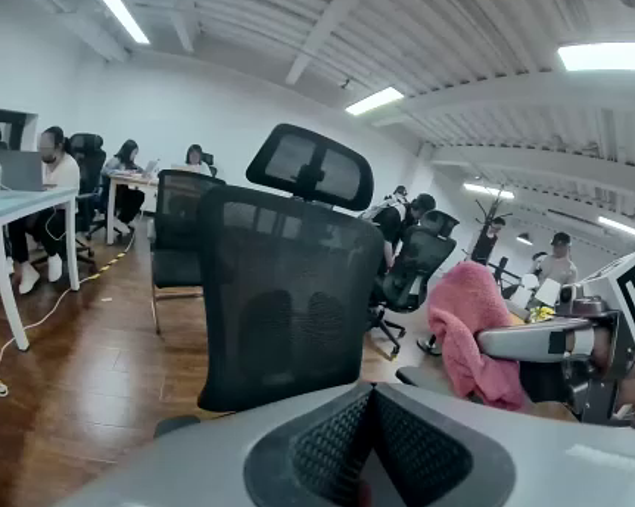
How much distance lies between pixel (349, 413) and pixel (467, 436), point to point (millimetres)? 49 millimetres
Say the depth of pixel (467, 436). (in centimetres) 4.5 centimetres
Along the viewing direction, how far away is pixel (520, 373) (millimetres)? 118 millimetres
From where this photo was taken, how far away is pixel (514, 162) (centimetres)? 258.1 centimetres
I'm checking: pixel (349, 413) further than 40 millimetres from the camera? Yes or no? yes
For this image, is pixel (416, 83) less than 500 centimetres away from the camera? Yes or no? yes
